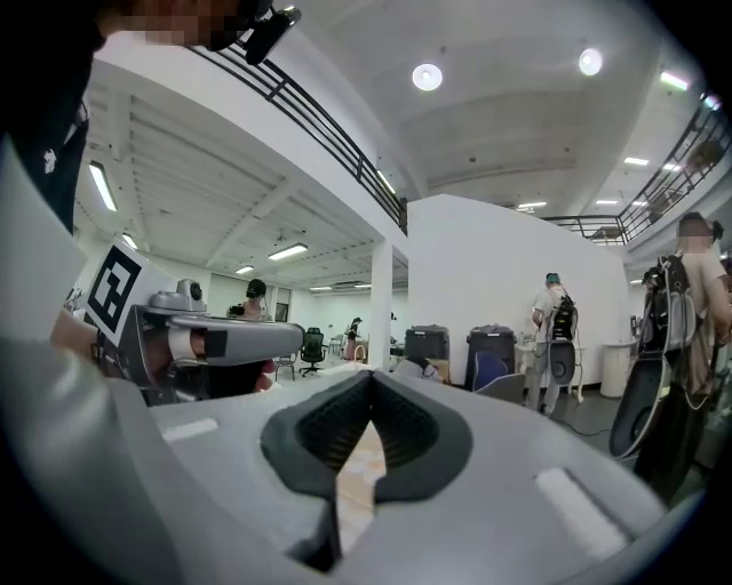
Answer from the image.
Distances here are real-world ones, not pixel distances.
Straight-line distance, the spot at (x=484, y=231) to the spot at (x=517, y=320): 1.5 meters.
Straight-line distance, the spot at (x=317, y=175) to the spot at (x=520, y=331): 3.3 meters.
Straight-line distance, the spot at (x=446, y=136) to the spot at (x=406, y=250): 3.8 meters.
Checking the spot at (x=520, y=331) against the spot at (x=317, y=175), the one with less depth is the spot at (x=317, y=175).
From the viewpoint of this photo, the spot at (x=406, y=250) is 3.1 meters away.
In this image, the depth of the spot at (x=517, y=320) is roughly 2.0 meters.
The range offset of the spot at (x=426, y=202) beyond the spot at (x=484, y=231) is 0.6 meters.
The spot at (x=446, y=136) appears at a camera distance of 3.5 meters.
